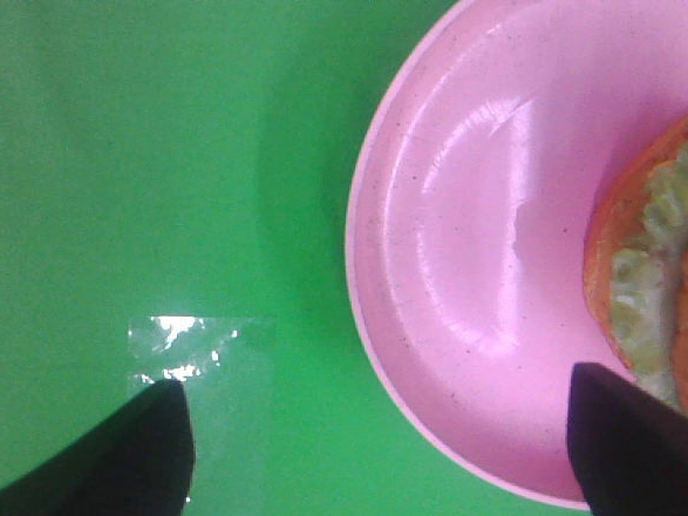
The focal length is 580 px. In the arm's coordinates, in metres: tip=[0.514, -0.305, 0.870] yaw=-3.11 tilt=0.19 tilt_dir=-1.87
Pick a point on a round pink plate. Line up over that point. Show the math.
Round pink plate: pixel (462, 235)
Where the gripper would land: (348, 305)
Error right in the picture ≈ 0.044 m
Error up in the picture ≈ 0.021 m
Picture right, in the arm's axes = (cos(yaw), sin(yaw)) = (cos(-3.11), sin(-3.11)) = (-1.000, -0.032)
Picture up, in the arm's axes = (-sin(yaw), cos(yaw)) = (0.032, -1.000)
Move = error right × picture right + error up × picture up = 0.044 × (-1.000, -0.032) + 0.021 × (0.032, -1.000) = (-0.043, -0.022) m
Goal = tip + move = (0.514, -0.305) + (-0.043, -0.022) = (0.471, -0.327) m
Length of the move = √((-0.043)² + (-0.022)²) = 0.048 m
Lined up to begin with (within 0.02 m)? 0.048 ≥ 0.02, so no
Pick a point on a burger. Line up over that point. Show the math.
Burger: pixel (685, 283)
Where the gripper would land: (348, 305)
Error right in the picture ≈ 0.095 m
Error up in the picture ≈ 0.016 m
Picture right, in the arm's axes = (cos(yaw), sin(yaw)) = (cos(-3.11), sin(-3.11)) = (-1.000, -0.032)
Picture up, in the arm's axes = (-sin(yaw), cos(yaw)) = (0.032, -1.000)
Move = error right × picture right + error up × picture up = 0.095 × (-1.000, -0.032) + 0.016 × (0.032, -1.000) = (-0.094, -0.019) m
Goal = tip + move = (0.514, -0.305) + (-0.094, -0.019) = (0.420, -0.324) m
Length of the move = √((-0.094)² + (-0.019)²) = 0.096 m
Lined up to begin with (within 0.02 m)? 0.096 ≥ 0.02, so no
